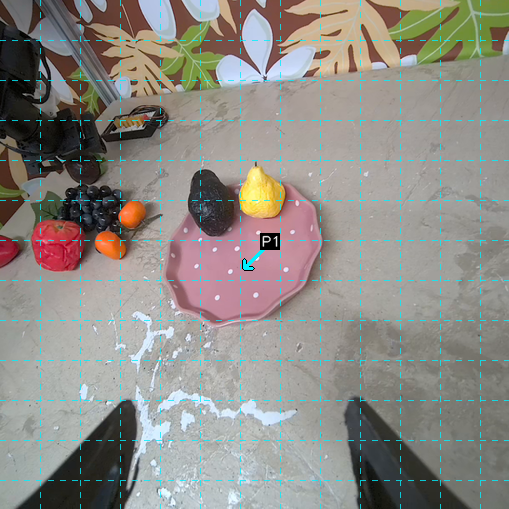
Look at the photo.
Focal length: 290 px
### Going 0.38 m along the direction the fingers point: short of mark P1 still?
no

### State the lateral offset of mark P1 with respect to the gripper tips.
right: 0.011 m

